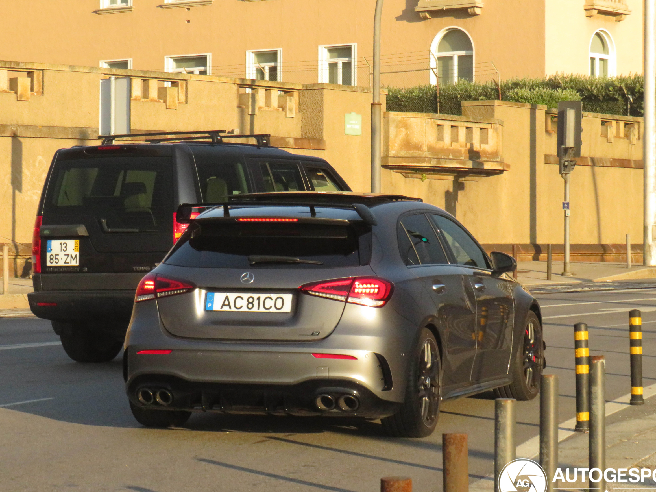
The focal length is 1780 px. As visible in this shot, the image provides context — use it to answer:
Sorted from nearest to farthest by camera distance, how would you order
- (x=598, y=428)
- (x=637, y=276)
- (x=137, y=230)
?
(x=598, y=428), (x=137, y=230), (x=637, y=276)

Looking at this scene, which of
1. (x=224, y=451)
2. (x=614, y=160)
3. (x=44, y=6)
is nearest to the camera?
(x=224, y=451)

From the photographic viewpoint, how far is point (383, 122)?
148 feet

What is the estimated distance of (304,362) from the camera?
10326 millimetres

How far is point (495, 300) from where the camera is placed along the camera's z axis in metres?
12.9

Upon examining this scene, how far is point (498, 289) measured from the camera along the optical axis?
517 inches

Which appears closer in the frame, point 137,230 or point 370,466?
point 370,466

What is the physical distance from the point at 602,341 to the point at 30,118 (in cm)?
1816

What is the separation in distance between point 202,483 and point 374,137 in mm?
25027

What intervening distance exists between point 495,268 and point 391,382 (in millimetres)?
3084

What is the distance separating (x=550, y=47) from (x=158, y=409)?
5037 cm

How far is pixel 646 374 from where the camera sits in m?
16.7

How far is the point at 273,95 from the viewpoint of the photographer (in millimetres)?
41682

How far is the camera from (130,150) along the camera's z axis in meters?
16.1

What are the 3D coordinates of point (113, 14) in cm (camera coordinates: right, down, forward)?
(-830, -898, 6890)

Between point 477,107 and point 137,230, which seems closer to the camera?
point 137,230

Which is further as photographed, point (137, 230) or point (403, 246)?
point (137, 230)

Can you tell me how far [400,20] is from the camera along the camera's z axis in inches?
2515

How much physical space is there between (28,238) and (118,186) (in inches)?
794

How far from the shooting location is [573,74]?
198 ft

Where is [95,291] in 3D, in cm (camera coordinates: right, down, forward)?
(-209, 41, 1600)

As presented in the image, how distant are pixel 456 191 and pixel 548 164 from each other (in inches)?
186

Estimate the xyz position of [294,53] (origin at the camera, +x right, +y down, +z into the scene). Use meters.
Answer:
(-1.24, -7.07, 65.26)
